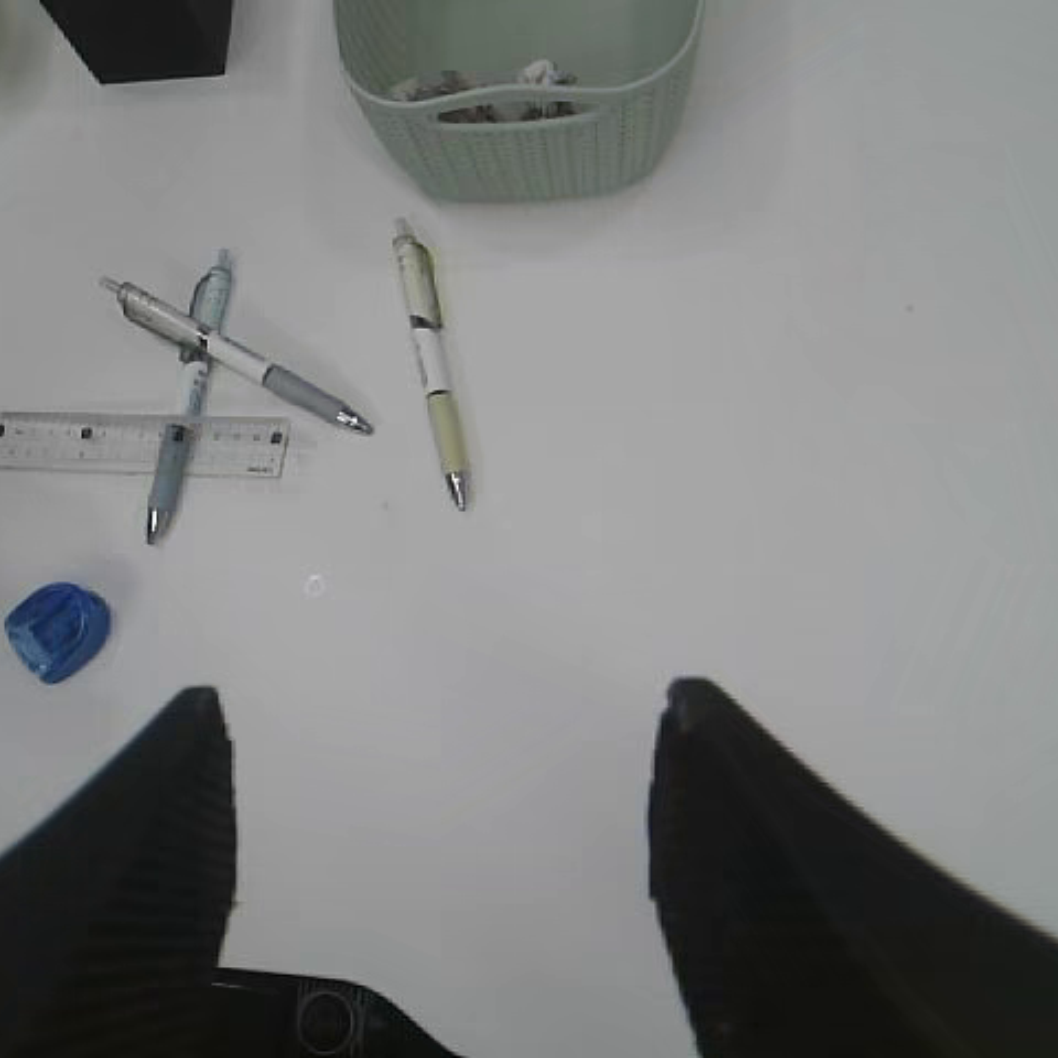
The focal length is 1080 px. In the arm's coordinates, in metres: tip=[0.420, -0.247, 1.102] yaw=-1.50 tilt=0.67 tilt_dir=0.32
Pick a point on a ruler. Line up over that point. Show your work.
Ruler: pixel (84, 441)
Spot straight below the gripper: (579, 725)
Gap right in the picture ≈ -0.231 m
Gap up in the picture ≈ 0.137 m
Picture right, in the arm's axes = (cos(yaw), sin(yaw)) = (cos(-1.50), sin(-1.50)) = (0.071, -0.997)
Picture up, in the arm's axes = (-sin(yaw), cos(yaw)) = (0.997, 0.071)
Move = gap right × picture right + gap up × picture up = -0.231 × (0.071, -0.997) + 0.137 × (0.997, 0.071) = (0.120, 0.240) m
Target = tip + move = (0.420, -0.247) + (0.120, 0.240) = (0.540, -0.007) m
Length of the move = √(0.120² + 0.240²) = 0.268 m
Lined up before moving (within 0.02 m)? 0.268 ≥ 0.02, so no
